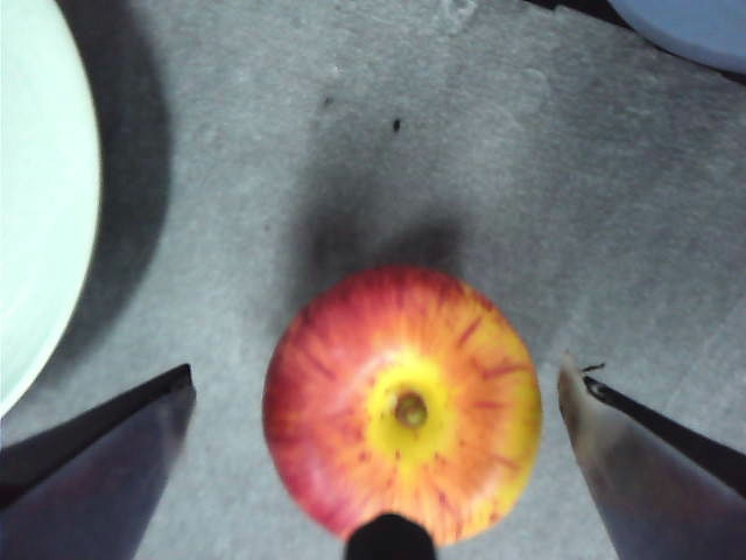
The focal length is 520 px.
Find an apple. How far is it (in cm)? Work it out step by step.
Pixel: (402, 403)
Endpoints: (265, 395), (539, 412)
Span in pixels = √((539 - 265)² + (412 - 395)²) = 275 px
True span ≈ 6.5 cm
Depth = focal length × true span / span in pixels = 520 × 6.5 / 275 = 12.3 cm
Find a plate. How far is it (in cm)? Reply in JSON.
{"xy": [50, 183], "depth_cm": 17.5}
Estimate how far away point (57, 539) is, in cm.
8.2
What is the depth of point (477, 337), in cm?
12.0
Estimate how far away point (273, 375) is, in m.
0.126
